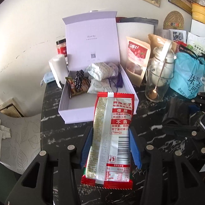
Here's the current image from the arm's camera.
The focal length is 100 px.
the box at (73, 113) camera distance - 10 in
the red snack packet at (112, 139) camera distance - 4 in
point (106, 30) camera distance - 13 in
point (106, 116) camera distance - 5 in
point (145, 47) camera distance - 10 in
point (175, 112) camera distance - 4 in
